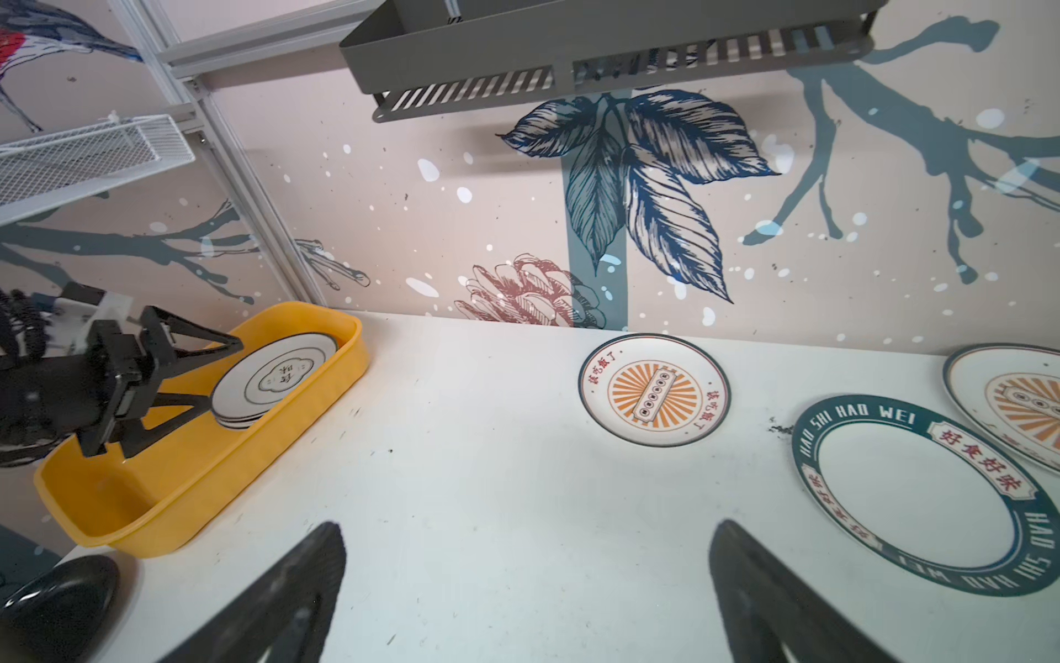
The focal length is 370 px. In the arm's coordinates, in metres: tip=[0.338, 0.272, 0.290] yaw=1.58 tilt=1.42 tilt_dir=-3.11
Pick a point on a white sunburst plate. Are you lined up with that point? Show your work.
White sunburst plate: at (653, 385)
Going straight down, the gripper lands: below the image
Offset right in the image ≈ 0.124 m
Offset up in the image ≈ 0.298 m
Image right, in the arm's axes = (cos(yaw), sin(yaw)) = (cos(1.58), sin(1.58)) = (-0.009, 1.000)
Image up, in the arm's axes = (-sin(yaw), cos(yaw)) = (-1.000, -0.009)
Move = offset right × image right + offset up × image up = 0.124 × (-0.009, 1.000) + 0.298 × (-1.000, -0.009) = (-0.299, 0.121) m
Goal = tip + move = (0.338, 0.272) + (-0.299, 0.121) = (0.039, 0.393) m
Length of the move = √((-0.299)² + 0.121²) = 0.323 m
Lined up (within 0.02 m)? 0.323 ≥ 0.02, so no
